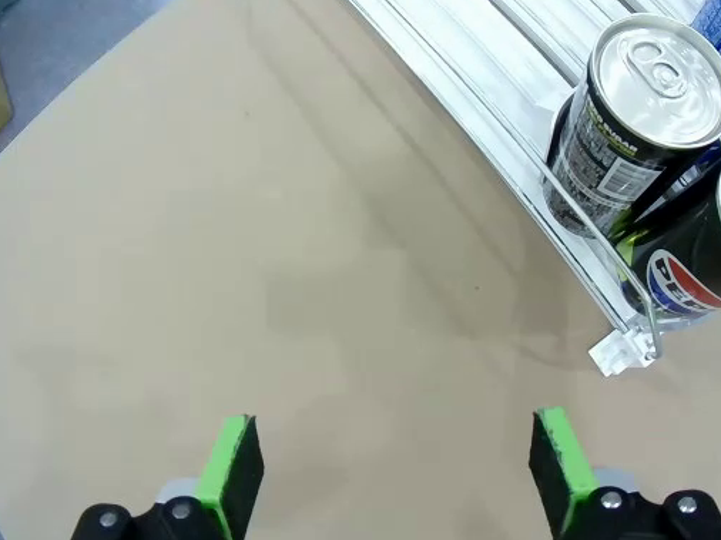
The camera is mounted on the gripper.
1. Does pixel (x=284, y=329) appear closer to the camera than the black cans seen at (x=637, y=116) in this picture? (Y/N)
N.
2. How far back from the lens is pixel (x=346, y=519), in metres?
0.252 metres.
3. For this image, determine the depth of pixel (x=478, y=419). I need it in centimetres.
24.9 centimetres.
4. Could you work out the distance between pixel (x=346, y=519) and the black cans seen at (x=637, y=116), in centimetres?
23.4 centimetres.
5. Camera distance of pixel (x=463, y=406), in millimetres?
251 millimetres.
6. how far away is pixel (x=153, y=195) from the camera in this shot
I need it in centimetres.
30.5 centimetres.
